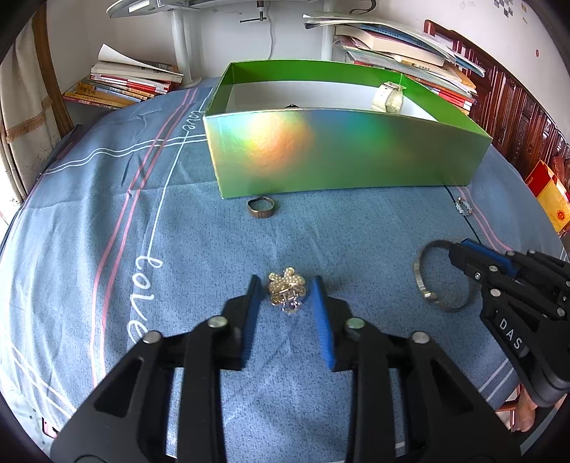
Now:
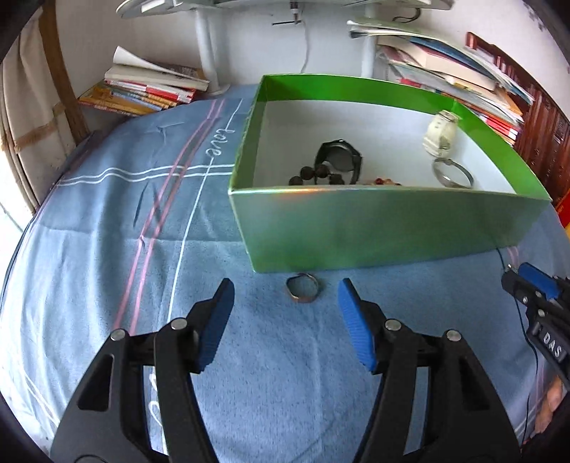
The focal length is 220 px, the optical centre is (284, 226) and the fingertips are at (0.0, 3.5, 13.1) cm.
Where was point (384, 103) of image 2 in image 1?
[336, 80]
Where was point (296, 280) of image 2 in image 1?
[256, 202]
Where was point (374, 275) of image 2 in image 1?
[324, 198]
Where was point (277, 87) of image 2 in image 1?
[242, 72]
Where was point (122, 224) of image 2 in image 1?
[111, 186]
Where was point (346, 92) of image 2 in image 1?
[302, 73]
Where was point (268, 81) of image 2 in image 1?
[235, 68]
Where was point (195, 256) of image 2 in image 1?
[174, 196]
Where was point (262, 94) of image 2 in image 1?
[230, 77]
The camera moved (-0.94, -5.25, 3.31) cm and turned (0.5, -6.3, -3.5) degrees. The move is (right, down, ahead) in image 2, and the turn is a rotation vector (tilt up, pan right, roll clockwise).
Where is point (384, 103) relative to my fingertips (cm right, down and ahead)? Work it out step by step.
In image 1: (336, 80)
Lens distortion: too large to triangulate
Depth by eye ~ 22.6 cm
Right of the camera ~ 12.6 cm
Down from the camera ~ -15.6 cm
From the fingertips = (right, down, depth) - fingertips = (12.6, -15.6, 22.6) - (0.0, 3.5, 13.1) = (12.6, -19.1, 9.5) cm
Between the fingers? no
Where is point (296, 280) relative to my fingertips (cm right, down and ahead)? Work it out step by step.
In image 1: (256, 202)
Lens distortion: small
With the camera's turn undone = (256, 202) rotated by (-0.5, 6.3, 3.5) degrees = (282, 203)
Disparity in y = 203 - 280 = -77 px
Pixels from centre = 203 - 226 = -23 px
Depth = (focal length * move down - pixels from centre * move ahead) / disparity = (220 * (-5.25) - (-23) * 3.31) / (-77) = (-1155 - (-76.13)) / (-77) = -1078.87 / (-77) = 14.0 cm
Right of the camera = (x - centre x) * depth / focal length = (296 - 284) * 14.0 / 220 = 0.8 cm
Down from the camera = (y - centre y) * depth / focal length = (280 - 226) * 14.0 / 220 = 3.4 cm
From the fingertips = (right, down, depth) - fingertips = (0.8, 3.4, 14.0) - (0.0, 3.5, 13.1) = (0.8, -0.1, 0.9) cm
Between the fingers? maybe
